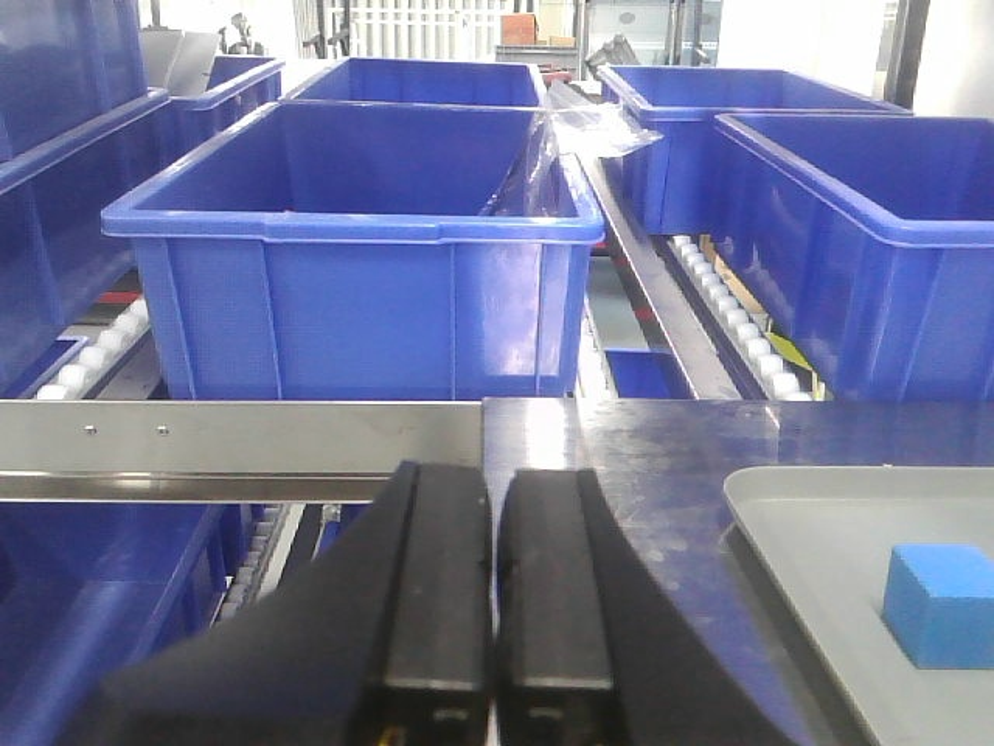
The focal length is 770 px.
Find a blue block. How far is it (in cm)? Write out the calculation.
Location: (943, 603)
Edge pixels: (938, 544), (938, 669)
Size in pixels = 669 - 544 = 125 px
Actual size ≈ 4.9 cm
Depth = focal length × actual size / size in pixels = 770 × 4.9 / 125 = 30.2 cm
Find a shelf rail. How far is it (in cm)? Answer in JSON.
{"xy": [235, 448], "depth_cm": 60.5}
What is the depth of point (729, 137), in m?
0.890
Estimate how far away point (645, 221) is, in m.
1.042
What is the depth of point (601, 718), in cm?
7.2
